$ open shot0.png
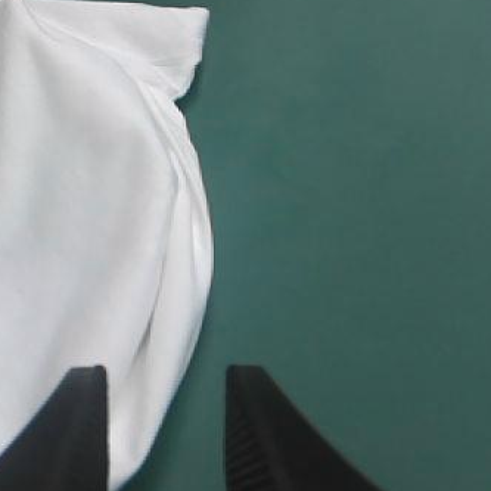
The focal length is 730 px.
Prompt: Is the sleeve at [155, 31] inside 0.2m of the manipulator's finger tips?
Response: No.

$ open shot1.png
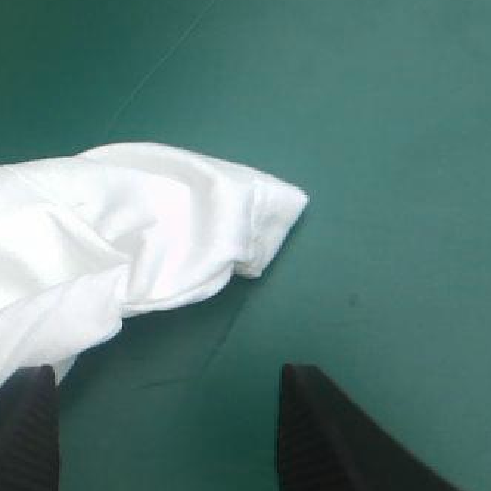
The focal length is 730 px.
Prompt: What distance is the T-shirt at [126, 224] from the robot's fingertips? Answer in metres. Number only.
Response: 0.107

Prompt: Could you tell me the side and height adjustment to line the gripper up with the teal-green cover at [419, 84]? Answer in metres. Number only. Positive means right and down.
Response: +0.089, -0.030

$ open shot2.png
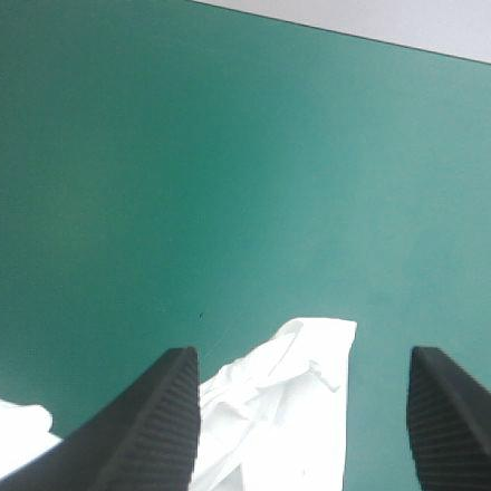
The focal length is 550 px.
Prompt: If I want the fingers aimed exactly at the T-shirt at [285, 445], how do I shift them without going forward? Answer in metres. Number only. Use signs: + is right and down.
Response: -0.006, +0.144

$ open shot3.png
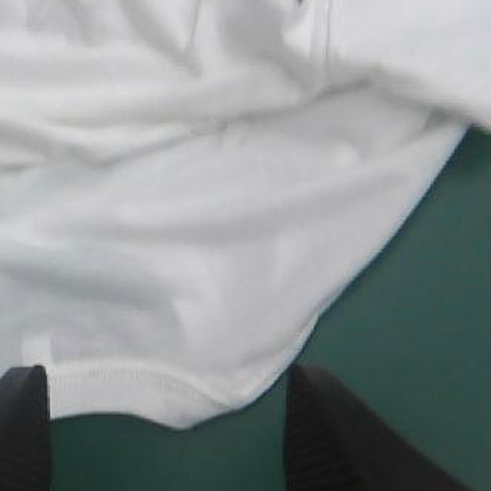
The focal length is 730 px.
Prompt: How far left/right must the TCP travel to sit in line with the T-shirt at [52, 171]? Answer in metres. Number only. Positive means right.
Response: -0.056

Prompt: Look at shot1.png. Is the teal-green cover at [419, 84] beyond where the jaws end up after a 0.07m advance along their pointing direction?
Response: Yes.

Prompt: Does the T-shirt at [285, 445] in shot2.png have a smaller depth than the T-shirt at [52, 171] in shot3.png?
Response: Yes.

